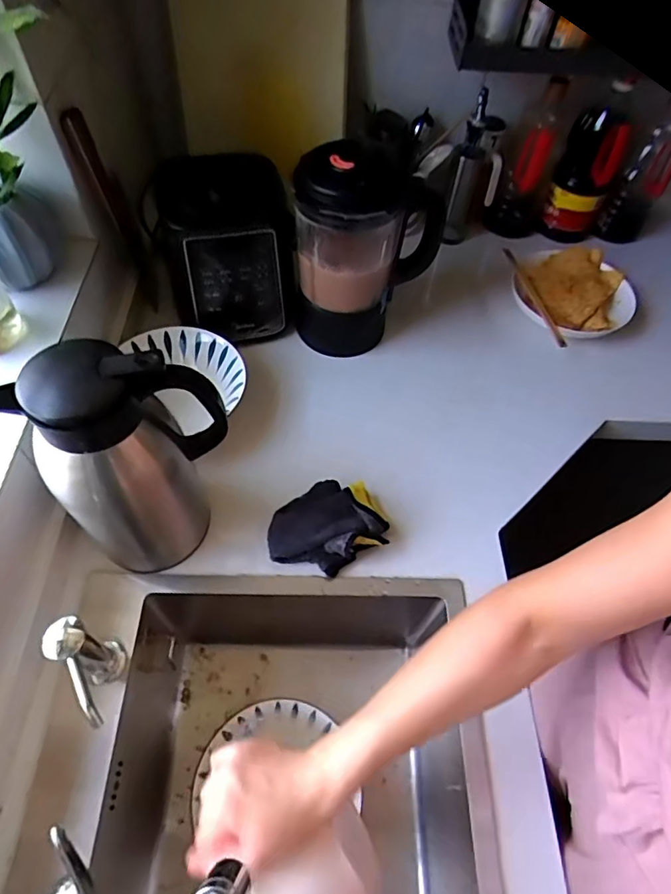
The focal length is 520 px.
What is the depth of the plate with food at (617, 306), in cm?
87.1
